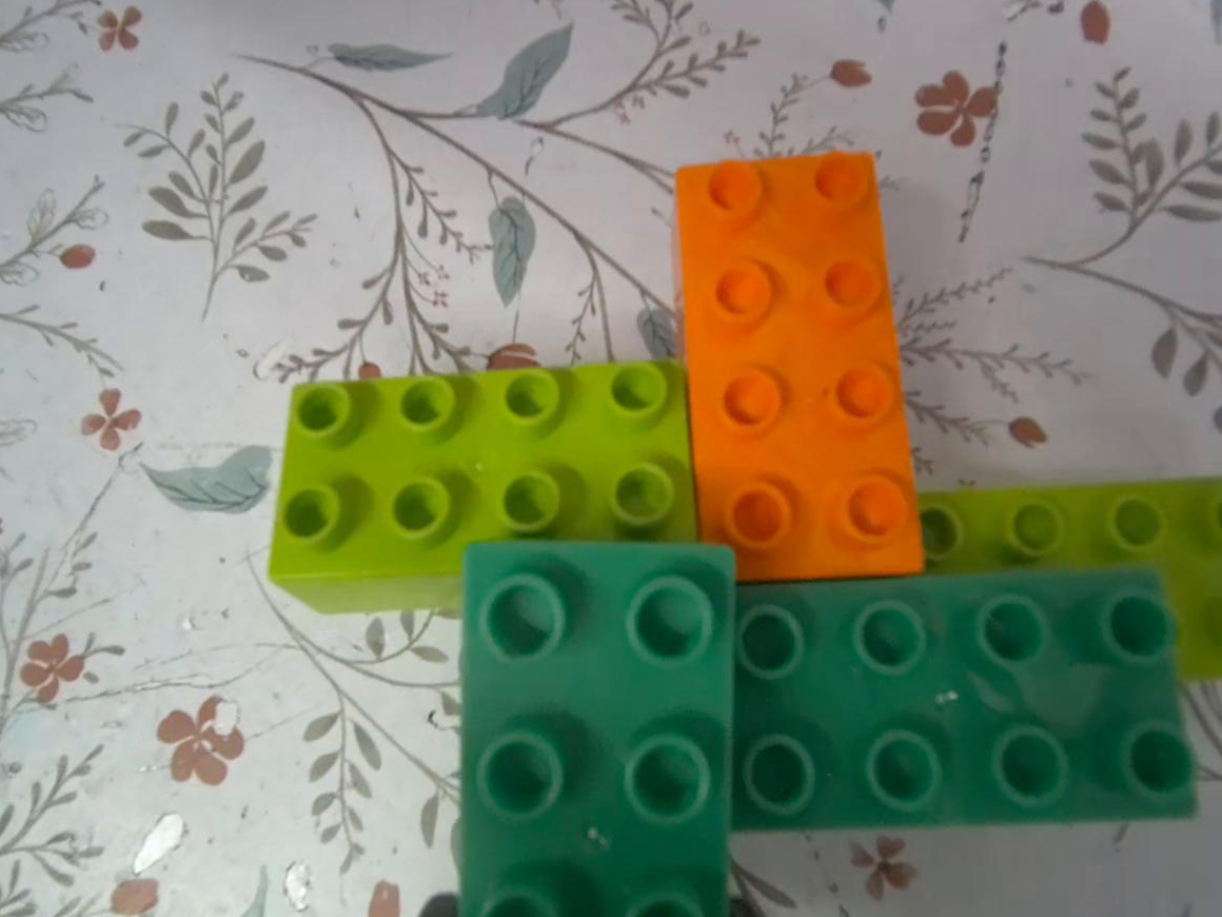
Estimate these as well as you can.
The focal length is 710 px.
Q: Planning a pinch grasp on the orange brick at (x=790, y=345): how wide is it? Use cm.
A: Around 3.4 cm.
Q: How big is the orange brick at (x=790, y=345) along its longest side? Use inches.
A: Around 2.8 in.
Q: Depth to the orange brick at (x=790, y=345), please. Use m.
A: Around 0.117 m.
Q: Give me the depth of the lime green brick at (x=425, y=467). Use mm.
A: Around 123 mm.
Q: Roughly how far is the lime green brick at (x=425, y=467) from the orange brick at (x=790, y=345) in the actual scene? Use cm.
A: Around 6.5 cm.
